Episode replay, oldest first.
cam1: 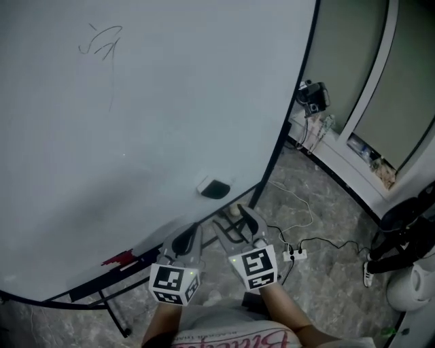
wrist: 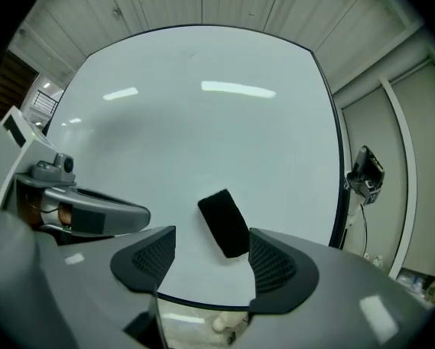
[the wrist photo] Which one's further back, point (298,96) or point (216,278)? Point (298,96)
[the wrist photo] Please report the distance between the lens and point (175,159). 21.1 centimetres
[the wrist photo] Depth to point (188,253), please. 19.7 centimetres
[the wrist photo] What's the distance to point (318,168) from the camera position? 21.6 centimetres
